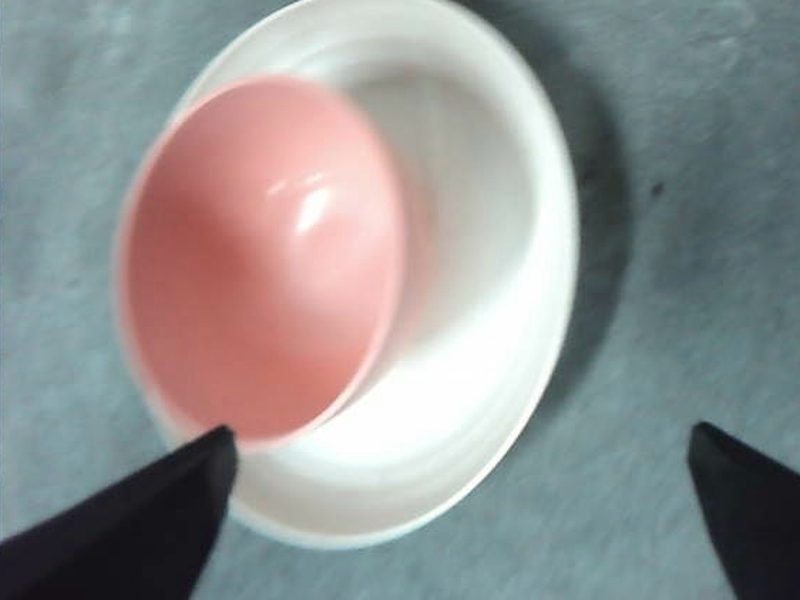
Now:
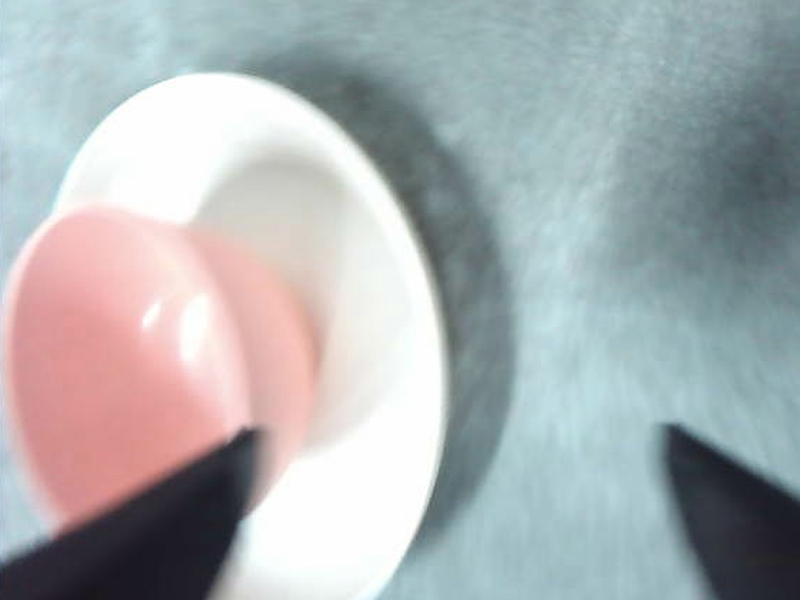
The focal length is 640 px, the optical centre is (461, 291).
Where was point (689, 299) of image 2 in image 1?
[464, 93]
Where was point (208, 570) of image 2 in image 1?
on the gripper
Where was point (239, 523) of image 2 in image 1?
on the gripper
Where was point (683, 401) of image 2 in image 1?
[467, 165]
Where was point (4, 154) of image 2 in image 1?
out of view
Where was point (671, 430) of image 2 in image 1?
on the gripper
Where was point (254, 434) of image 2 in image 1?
on the gripper
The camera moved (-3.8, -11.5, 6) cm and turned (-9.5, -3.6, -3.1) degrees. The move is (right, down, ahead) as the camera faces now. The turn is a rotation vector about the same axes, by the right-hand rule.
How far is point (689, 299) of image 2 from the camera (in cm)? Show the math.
Match in image 1: (464, 93)
Lens distortion: small
Without the rotation = (464, 93) rotated by (9.5, 3.6, 3.1) degrees = (520, -30)
Disparity in y = -30 - 299 = -329 px
Pixels from centre = -30 - 291 = -321 px
Depth = (focal length * move down - pixels from centre * move ahead) / disparity = (640 * (-11.5) - (-321) * 6) / (-329) = (-7360 - (-1926)) / (-329) = -5434 / (-329) = 16.5 cm
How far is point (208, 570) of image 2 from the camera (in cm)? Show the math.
Match in image 1: it moves with the camera, so can't triangulate
Depth by eye: about 9.8 cm
